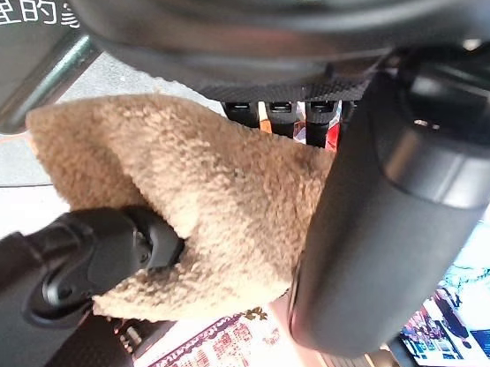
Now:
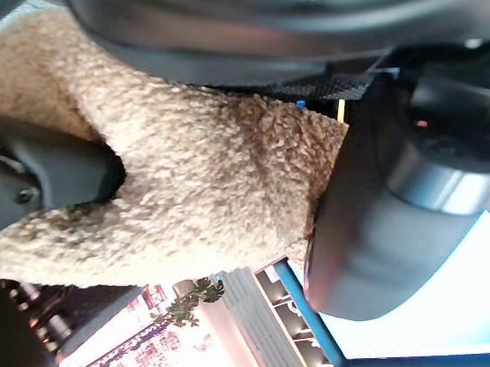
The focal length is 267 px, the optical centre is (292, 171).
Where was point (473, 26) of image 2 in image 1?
on the gripper
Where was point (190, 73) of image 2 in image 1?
on the gripper
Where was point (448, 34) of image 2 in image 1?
on the gripper
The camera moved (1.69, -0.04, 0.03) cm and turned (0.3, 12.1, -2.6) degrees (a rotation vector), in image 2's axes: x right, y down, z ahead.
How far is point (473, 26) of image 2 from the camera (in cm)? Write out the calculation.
Match in image 1: it moves with the camera, so can't triangulate
Estimated depth ≈ 4.8 cm
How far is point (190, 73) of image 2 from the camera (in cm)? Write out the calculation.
Match in image 1: it moves with the camera, so can't triangulate
Estimated depth ≈ 6.1 cm
